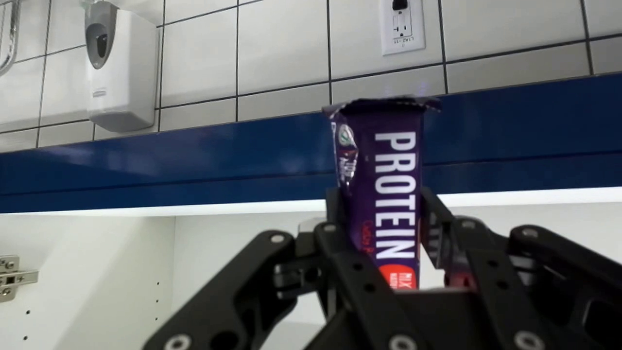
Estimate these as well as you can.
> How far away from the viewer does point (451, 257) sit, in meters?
The distance from the camera to point (451, 257) comes out to 0.123m.
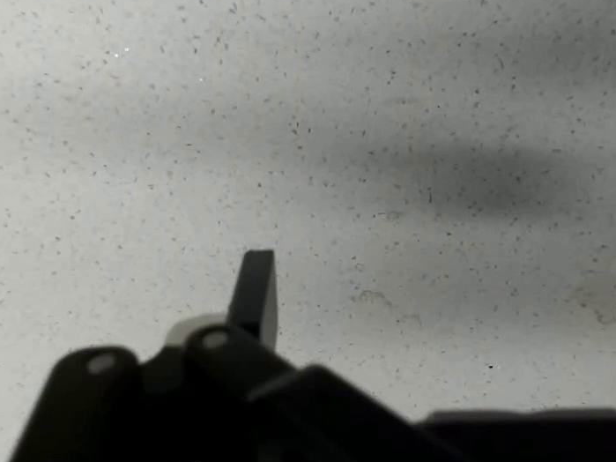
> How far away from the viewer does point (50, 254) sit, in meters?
The distance from the camera to point (50, 254) comes out to 0.419m.
